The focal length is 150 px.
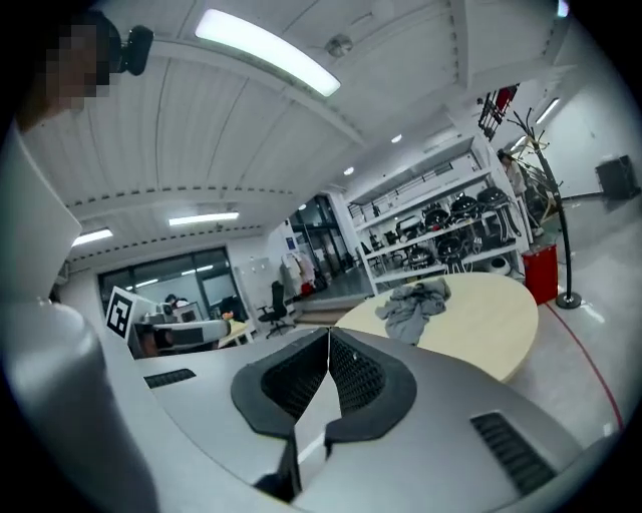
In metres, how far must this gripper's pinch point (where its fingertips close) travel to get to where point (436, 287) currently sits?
0.766

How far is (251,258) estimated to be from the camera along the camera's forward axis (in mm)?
4213

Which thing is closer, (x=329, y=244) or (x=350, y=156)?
(x=350, y=156)

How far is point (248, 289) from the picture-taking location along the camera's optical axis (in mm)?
3461

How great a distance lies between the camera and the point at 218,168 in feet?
5.656

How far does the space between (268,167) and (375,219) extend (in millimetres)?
1889

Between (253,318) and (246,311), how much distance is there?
0.362 meters

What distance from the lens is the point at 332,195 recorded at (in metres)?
6.326

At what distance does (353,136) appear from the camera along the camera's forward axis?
1877 mm

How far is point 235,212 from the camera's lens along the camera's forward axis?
2.486m

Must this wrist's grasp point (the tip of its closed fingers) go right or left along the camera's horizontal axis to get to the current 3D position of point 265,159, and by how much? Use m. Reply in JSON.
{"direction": "left", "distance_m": 0.906}

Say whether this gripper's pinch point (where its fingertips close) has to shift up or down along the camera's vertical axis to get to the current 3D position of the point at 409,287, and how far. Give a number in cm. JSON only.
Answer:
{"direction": "down", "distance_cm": 13.7}

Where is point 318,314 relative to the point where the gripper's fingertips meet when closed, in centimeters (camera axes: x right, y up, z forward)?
(-15.2, -127.5, 318.1)

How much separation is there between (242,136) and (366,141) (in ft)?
6.324

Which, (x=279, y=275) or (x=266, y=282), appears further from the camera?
(x=279, y=275)

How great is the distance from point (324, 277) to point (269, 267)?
2.133m

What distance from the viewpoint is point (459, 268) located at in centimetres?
133.1

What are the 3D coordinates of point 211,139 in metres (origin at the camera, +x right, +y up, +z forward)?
(-1.327, 1.347, 1.247)

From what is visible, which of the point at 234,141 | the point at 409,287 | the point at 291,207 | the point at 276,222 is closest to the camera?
the point at 409,287

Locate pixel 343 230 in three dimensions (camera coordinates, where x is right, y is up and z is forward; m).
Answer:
(0.786, 1.070, 6.493)

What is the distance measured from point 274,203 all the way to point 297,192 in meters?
0.616

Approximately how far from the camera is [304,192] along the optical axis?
319.3 centimetres

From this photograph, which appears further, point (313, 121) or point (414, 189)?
point (414, 189)

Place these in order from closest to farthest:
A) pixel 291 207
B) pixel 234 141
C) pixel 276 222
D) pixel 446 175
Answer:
pixel 234 141 → pixel 291 207 → pixel 276 222 → pixel 446 175

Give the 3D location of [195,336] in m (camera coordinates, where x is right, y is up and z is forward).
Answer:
(-0.168, -0.104, 0.145)

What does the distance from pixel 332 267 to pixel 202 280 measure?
4559 mm

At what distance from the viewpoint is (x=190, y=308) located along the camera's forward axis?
1.611m
